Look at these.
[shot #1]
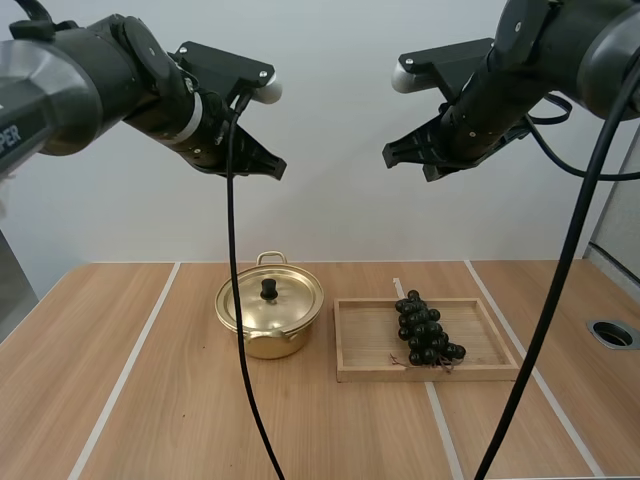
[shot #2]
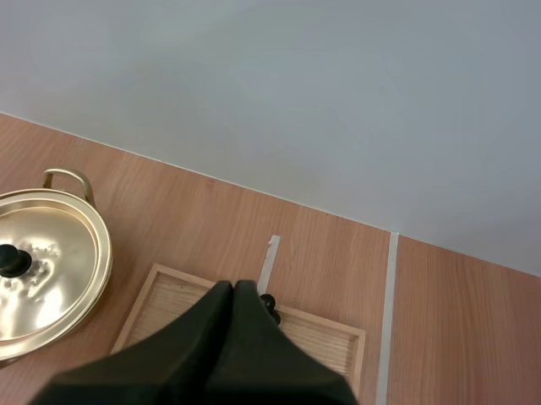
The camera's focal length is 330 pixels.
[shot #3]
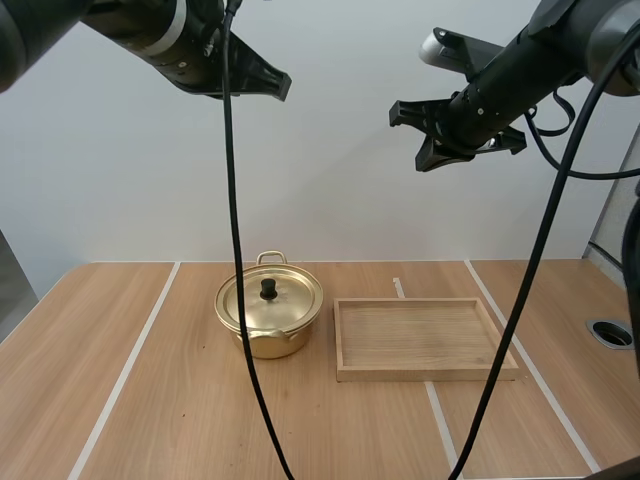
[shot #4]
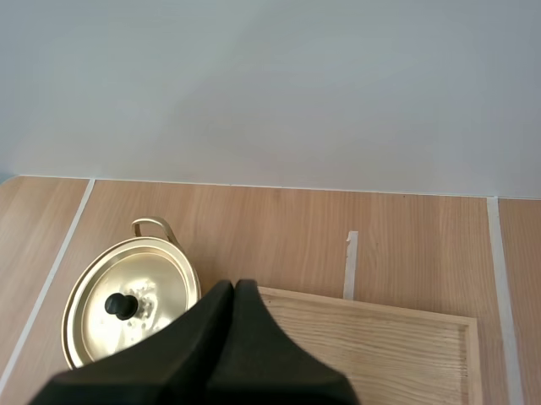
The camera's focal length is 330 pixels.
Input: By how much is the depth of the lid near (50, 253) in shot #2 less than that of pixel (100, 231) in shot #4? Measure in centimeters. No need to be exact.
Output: 20 cm
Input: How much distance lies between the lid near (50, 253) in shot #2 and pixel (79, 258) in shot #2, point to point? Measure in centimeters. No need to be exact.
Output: About 3 cm
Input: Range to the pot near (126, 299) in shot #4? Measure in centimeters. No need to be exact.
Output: About 36 cm
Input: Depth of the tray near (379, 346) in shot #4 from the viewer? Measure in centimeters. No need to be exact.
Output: About 35 cm
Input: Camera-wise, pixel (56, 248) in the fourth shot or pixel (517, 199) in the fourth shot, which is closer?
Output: Pixel (517, 199) in the fourth shot
